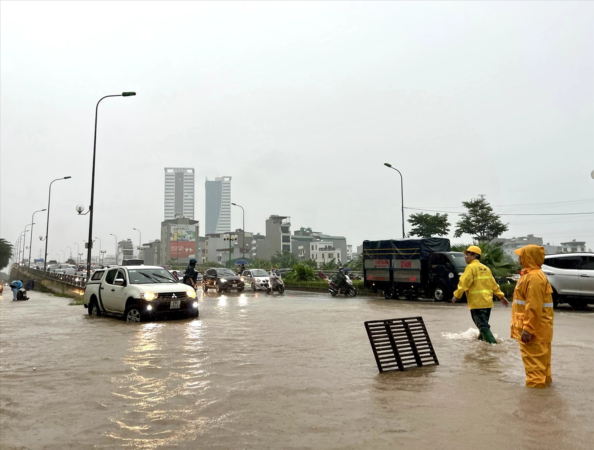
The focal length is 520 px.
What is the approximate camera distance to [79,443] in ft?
15.3

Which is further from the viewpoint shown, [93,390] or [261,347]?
[261,347]

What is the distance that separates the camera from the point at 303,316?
15.8m

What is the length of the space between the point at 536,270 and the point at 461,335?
15.4 ft

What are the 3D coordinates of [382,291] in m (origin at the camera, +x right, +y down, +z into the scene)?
(4.15, 3.20, 25.08)

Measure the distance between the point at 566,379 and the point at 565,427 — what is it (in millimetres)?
2240

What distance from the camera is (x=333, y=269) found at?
43.8 meters

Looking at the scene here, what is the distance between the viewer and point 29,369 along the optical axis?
27.0 feet

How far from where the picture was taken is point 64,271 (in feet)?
217

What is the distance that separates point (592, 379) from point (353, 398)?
328 cm

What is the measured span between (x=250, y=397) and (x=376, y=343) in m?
2.25

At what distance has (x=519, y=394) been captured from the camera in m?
5.93

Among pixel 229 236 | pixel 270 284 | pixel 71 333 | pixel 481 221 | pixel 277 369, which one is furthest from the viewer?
pixel 229 236

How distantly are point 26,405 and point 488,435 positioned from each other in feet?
16.7

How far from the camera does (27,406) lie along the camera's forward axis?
6047mm

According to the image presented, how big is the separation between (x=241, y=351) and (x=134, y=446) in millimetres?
4821

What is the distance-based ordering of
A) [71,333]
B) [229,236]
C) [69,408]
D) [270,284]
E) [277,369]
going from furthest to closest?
1. [229,236]
2. [270,284]
3. [71,333]
4. [277,369]
5. [69,408]

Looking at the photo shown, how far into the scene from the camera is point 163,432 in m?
4.89

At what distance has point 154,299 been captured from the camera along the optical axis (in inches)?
539

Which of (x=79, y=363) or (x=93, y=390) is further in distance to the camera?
(x=79, y=363)

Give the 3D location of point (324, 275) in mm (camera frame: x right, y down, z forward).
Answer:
(2054, 3729, 38125)

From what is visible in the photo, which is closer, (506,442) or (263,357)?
(506,442)

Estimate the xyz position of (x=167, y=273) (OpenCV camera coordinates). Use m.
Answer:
(-3.88, 1.46, 15.49)
